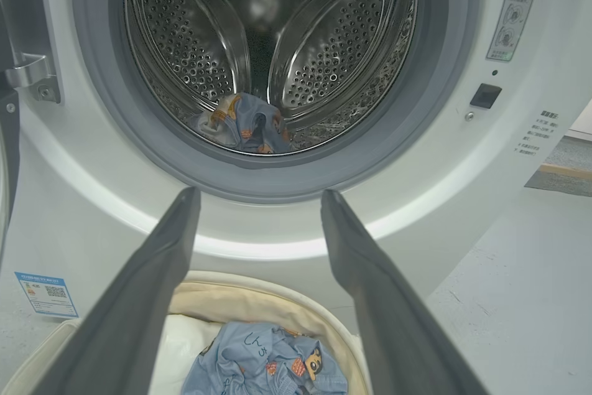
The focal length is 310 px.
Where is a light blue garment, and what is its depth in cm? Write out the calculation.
Location: (252, 362)
Opposite edges: (196, 358), (333, 358)
Size in the image = 333 - 196 = 137 px
True size ≈ 16.9 cm
Depth = focal length * true size / size in the image = 310 * 16.9 / 137 = 38.2 cm
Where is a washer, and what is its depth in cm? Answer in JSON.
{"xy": [497, 47], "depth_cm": 25.8}
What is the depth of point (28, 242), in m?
0.383
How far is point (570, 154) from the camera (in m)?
1.175
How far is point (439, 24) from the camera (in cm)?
25.1
